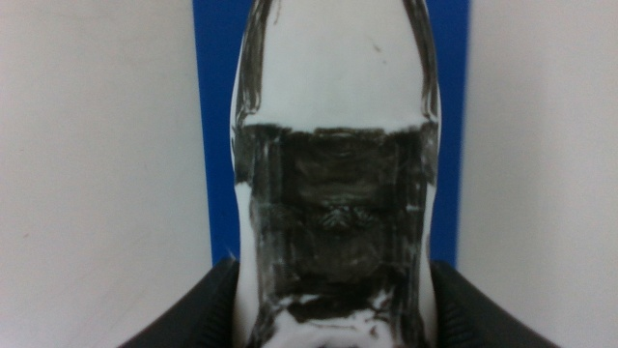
Let me know the depth of the shoe located at (333,194).
1) 4.4 cm
2) 8.3 cm
3) 15.4 cm
Answer:
2
Would you say the surface at (35,329) or the surface at (435,326) is farther from the camera?
1) the surface at (35,329)
2) the surface at (435,326)
Answer:
1
Compare the depth of the surface at (203,140) and the surface at (323,93); which is closer to the camera?
1) the surface at (323,93)
2) the surface at (203,140)
Answer:
1
